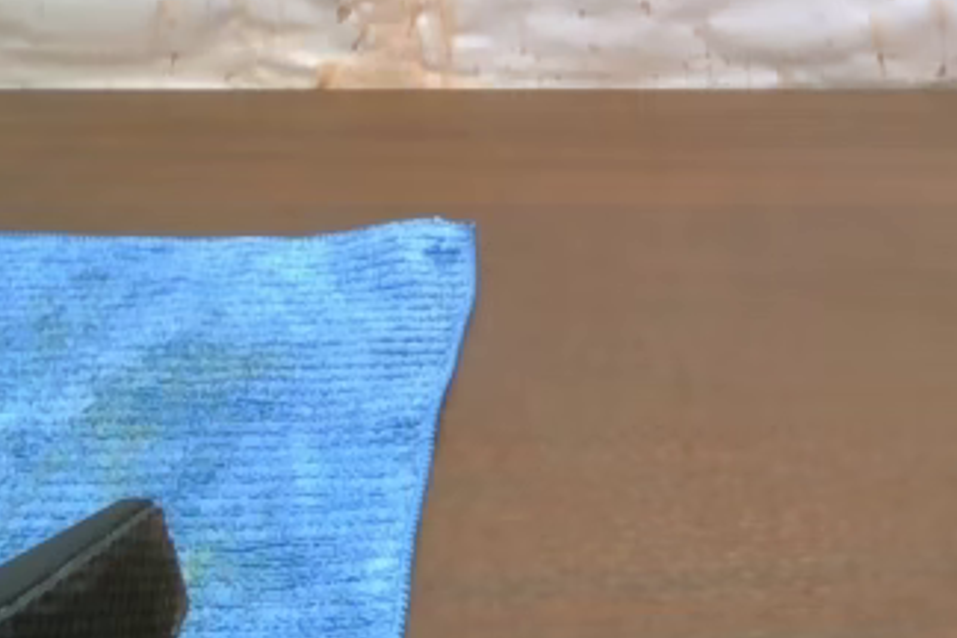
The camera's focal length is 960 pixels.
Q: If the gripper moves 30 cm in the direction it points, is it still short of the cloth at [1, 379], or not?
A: no
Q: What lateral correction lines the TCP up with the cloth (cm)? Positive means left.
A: 25.1
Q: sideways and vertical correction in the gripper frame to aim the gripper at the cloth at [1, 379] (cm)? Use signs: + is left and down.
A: [25.1, 15.0]
